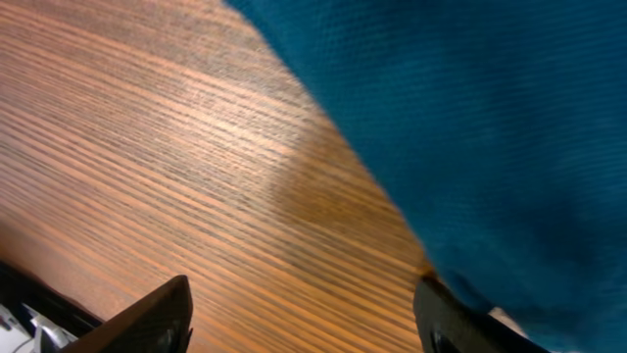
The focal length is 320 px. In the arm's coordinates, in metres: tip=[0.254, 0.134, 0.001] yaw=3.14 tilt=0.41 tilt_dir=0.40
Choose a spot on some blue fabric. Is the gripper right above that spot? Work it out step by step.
Blue fabric: pixel (468, 88)
Where the gripper would land: (327, 257)
Offset right in the picture ≈ 0.028 m
Offset up in the picture ≈ 0.061 m
Picture right, in the arm's axes = (cos(yaw), sin(yaw)) = (cos(3.14), sin(3.14)) = (-1.000, 0.002)
Picture up, in the arm's axes = (-sin(yaw), cos(yaw)) = (-0.002, -1.000)
Move = offset right × picture right + offset up × picture up = 0.028 × (-1.000, 0.002) + 0.061 × (-0.002, -1.000) = (-0.028, -0.061) m
Target = tip + move = (0.254, 0.134) + (-0.028, -0.061) = (0.226, 0.073) m
Distance to move = √((-0.028)² + (-0.061)²) = 0.067 m
Lined up (within 0.02 m)? 0.067 ≥ 0.02, so no
